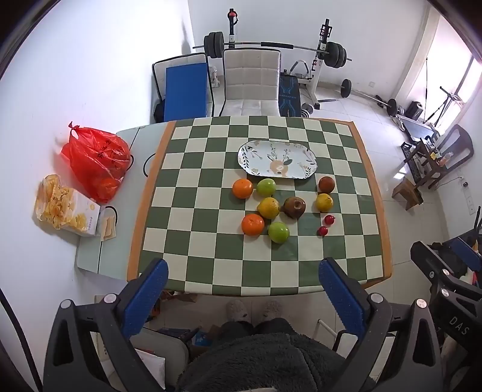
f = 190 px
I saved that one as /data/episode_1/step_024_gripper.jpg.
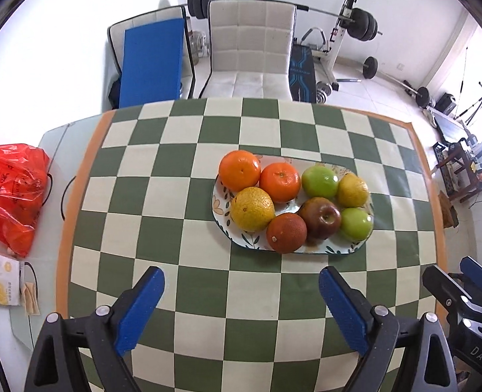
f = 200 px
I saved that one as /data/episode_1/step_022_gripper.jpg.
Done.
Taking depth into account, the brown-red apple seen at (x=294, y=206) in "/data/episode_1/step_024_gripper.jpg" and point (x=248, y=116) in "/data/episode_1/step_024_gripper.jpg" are 456 mm apart.
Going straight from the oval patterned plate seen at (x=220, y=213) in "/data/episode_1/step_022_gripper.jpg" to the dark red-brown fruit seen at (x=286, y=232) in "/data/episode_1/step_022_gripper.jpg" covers 103 mm.
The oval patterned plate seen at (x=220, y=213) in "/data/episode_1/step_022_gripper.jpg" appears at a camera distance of 296 mm.
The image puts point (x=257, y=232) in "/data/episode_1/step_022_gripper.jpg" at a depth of 297 mm.
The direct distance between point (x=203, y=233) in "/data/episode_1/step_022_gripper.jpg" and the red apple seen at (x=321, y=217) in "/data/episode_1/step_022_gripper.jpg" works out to 175 mm.
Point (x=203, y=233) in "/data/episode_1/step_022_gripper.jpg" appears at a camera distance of 306 mm.
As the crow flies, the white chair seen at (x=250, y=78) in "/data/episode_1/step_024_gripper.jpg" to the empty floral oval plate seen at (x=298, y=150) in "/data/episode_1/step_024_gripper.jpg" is 832 mm.
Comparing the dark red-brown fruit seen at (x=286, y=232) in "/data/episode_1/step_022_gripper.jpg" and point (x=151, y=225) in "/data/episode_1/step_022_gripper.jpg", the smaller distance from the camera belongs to the dark red-brown fruit seen at (x=286, y=232) in "/data/episode_1/step_022_gripper.jpg".
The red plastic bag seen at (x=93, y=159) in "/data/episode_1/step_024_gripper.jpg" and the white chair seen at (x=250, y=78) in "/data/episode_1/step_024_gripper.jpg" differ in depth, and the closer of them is the red plastic bag.
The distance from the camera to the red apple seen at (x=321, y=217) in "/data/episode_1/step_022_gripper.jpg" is 253 mm.
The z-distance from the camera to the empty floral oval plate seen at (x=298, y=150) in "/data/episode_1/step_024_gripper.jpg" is 620 mm.
